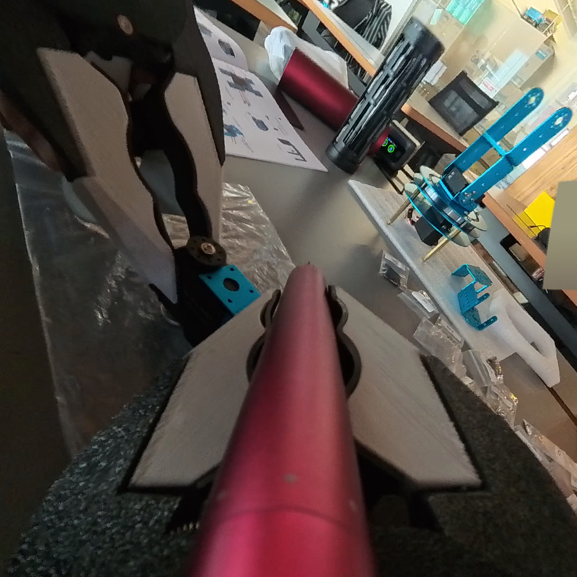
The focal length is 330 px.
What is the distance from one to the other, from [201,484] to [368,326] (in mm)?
67

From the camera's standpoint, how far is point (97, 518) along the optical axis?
2.20 inches

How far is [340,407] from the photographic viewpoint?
0.200ft

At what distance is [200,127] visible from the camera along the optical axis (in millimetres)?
178

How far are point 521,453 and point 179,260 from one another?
14.7 centimetres

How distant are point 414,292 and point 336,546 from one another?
0.352 m

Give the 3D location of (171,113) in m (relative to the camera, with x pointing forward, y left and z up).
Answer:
(0.166, 0.052, 0.078)

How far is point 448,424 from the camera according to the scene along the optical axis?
6.9 cm

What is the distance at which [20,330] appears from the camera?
15.3 cm

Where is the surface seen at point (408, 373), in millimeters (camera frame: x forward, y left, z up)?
(85, -32, -23)

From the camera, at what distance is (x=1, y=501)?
0.113 meters

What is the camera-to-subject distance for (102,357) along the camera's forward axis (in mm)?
162

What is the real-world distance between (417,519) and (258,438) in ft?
0.116

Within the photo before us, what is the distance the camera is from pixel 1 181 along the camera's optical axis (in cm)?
20.1

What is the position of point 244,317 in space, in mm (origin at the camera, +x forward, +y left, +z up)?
(113, 14, -11)

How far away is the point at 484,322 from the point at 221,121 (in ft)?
1.217

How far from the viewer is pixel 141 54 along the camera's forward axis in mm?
163

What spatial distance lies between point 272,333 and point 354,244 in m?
0.306
